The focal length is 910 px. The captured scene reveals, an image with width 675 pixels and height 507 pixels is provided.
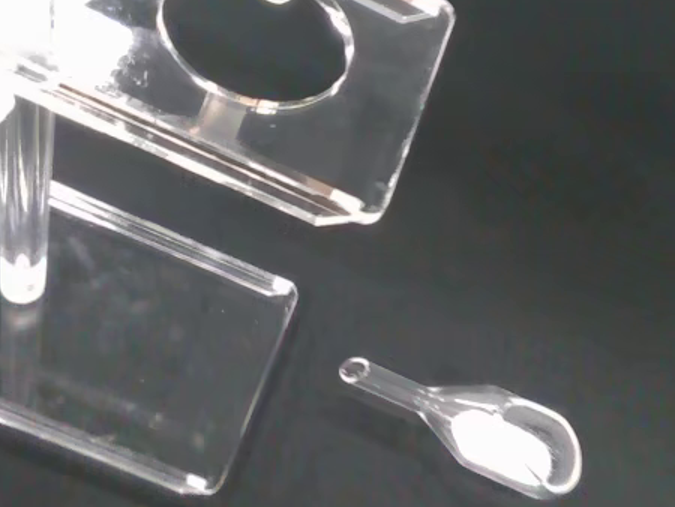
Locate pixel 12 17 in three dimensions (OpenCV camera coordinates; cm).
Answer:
(-6.9, -5.1, 19.8)

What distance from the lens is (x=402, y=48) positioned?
0.746 ft

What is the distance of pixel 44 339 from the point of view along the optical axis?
0.357 metres

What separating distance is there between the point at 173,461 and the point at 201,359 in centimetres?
4.2

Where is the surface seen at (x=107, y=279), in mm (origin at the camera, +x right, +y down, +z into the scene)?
(-93, 10, 376)

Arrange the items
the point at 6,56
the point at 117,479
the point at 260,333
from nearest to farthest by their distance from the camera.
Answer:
1. the point at 6,56
2. the point at 117,479
3. the point at 260,333

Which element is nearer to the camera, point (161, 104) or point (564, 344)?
point (161, 104)

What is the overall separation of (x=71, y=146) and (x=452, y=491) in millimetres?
218

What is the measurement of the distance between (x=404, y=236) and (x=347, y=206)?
0.232 metres

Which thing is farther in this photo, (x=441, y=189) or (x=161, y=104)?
(x=441, y=189)

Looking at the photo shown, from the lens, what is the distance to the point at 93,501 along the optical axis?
0.336m

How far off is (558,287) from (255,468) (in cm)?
17.5

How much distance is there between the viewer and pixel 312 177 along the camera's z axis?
20.2 cm

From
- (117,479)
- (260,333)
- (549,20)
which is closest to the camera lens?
(117,479)

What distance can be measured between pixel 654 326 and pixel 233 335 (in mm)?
209

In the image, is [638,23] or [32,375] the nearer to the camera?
[32,375]

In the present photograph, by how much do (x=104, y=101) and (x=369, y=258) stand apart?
23.3cm

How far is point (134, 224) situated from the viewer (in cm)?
39.2

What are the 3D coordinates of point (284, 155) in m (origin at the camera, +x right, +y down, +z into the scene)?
(-0.012, -0.022, 0.202)

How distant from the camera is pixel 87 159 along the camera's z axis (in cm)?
40.3

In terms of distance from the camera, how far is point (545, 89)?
1.663 ft

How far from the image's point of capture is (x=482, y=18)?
52.1 cm

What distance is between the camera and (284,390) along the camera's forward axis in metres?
0.376
